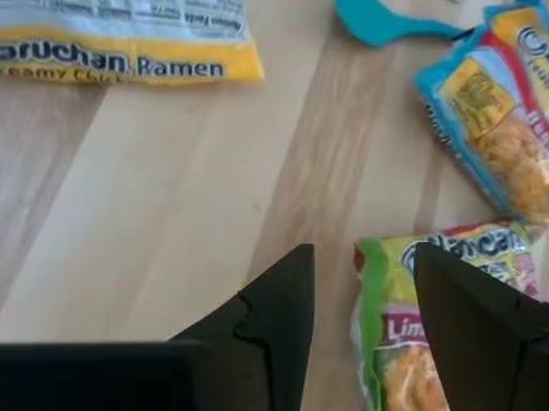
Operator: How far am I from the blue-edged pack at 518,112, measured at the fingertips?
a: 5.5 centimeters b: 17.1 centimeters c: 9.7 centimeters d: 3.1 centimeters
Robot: b
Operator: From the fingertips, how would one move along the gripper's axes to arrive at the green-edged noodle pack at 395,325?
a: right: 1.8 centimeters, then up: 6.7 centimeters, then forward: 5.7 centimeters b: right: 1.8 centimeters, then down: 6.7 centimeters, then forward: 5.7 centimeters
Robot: b
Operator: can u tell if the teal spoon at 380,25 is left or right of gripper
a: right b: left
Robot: a
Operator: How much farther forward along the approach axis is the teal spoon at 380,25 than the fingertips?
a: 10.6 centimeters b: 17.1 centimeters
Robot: b
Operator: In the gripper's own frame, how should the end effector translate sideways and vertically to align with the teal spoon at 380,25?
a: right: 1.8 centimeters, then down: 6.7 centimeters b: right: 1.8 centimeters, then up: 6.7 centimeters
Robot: b
